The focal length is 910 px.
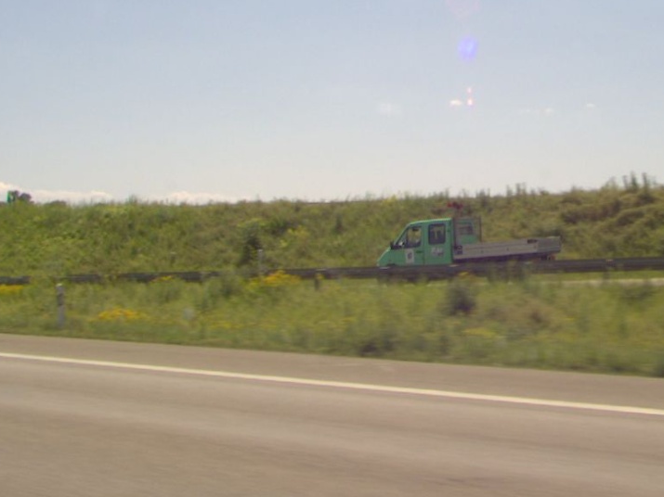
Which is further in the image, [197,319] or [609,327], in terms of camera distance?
[197,319]

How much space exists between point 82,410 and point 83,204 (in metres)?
46.1

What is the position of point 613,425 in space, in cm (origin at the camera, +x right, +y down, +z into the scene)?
(264, 160, 829)

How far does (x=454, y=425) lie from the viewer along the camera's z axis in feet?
27.8

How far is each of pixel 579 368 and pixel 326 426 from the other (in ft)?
18.2

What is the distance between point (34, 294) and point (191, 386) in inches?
612

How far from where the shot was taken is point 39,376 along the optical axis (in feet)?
42.6

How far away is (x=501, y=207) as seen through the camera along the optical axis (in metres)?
38.9

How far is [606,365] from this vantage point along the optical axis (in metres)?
12.6

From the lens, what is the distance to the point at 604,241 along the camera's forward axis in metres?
33.1

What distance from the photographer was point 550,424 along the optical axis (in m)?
8.43

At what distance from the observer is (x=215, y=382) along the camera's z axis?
12.1 m

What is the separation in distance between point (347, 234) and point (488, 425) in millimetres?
32784

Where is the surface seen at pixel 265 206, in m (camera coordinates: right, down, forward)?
(-3.10, -1.96, 45.66)

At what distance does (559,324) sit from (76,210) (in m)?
41.4

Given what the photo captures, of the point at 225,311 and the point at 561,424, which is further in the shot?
the point at 225,311

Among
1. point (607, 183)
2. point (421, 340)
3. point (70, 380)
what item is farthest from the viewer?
point (607, 183)

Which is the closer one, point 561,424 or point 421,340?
point 561,424

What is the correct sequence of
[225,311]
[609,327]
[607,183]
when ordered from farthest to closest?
[607,183] > [225,311] > [609,327]

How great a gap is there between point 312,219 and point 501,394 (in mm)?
33049

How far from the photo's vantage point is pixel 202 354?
15.8 meters

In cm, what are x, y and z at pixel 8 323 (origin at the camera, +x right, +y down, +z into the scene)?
(-734, 167, 2247)

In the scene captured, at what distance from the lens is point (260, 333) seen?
59.6ft
